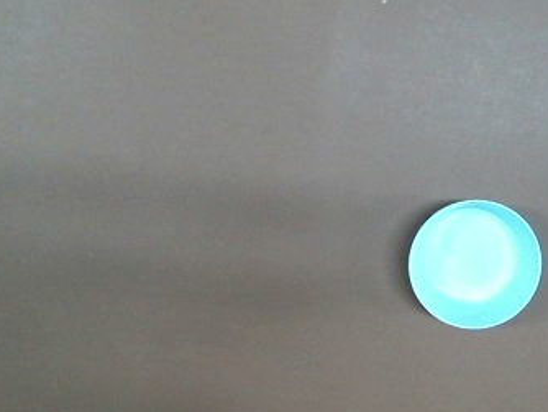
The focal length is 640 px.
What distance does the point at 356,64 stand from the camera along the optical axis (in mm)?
591

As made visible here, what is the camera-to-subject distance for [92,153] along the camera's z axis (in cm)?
65.1

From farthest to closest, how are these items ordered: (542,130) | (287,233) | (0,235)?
1. (0,235)
2. (287,233)
3. (542,130)

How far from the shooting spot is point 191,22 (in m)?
0.616

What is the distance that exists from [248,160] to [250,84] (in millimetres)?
71

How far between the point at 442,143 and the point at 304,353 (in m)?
0.248

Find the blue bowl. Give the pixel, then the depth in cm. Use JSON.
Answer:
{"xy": [474, 266], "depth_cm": 58.1}

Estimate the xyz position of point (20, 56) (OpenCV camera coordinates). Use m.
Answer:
(-0.241, -0.143, 0.652)

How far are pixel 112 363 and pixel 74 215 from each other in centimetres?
15.6

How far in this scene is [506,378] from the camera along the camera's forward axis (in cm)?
59.9

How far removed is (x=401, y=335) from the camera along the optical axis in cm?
61.4

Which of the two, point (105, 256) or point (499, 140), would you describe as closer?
point (499, 140)

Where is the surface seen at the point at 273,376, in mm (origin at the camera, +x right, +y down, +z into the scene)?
(0, 173, 644)

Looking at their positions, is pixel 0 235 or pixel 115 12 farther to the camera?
pixel 0 235

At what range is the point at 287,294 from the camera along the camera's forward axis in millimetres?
631

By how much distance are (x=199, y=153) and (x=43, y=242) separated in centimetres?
18.6

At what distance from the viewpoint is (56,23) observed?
2.105 feet

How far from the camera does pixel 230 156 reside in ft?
2.049
